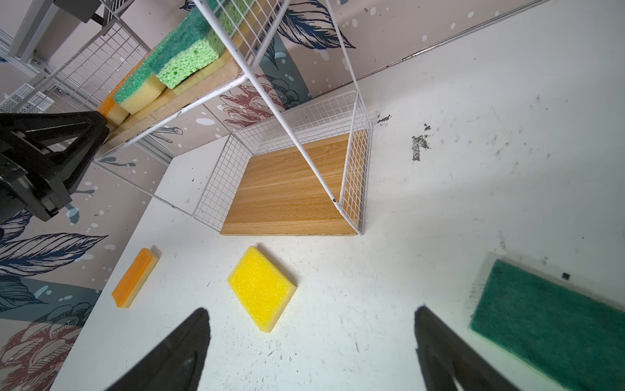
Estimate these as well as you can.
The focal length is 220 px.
<question>If the robot kept only the left half of the image, would the dark green sponge still be visible?</question>
<answer>no</answer>
<question>From the camera's view, if the gripper moved a little rightward, would the space between it and the dark green sponge get smaller or larger?</question>
<answer>smaller</answer>
